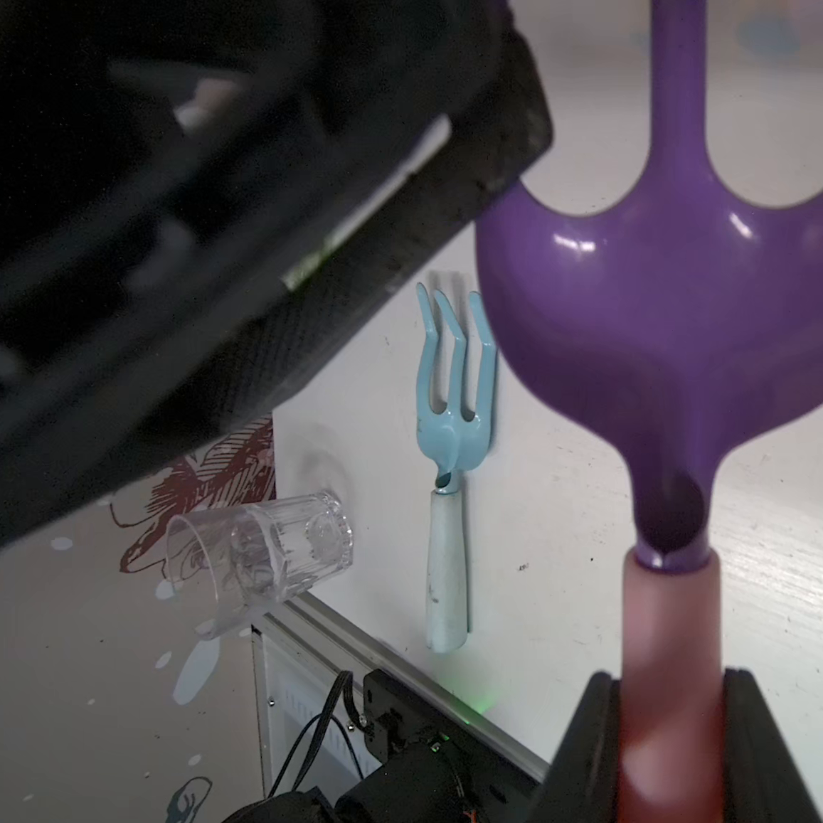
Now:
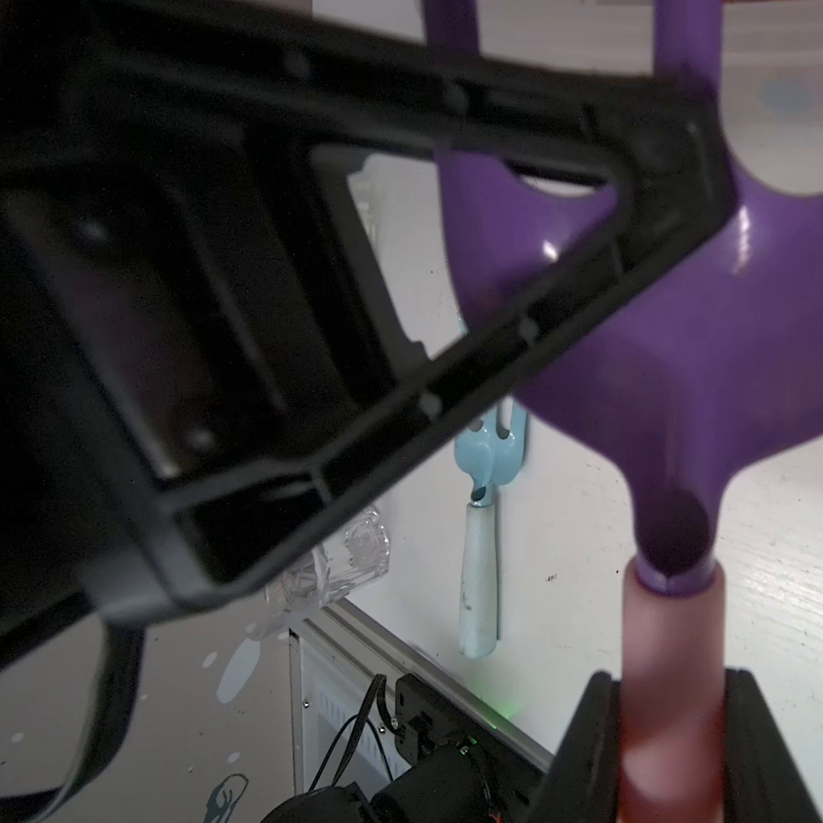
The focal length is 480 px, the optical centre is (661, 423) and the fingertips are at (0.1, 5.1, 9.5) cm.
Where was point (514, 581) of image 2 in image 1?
[484, 571]
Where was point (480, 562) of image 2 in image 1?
[447, 552]
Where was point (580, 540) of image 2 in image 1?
[552, 528]
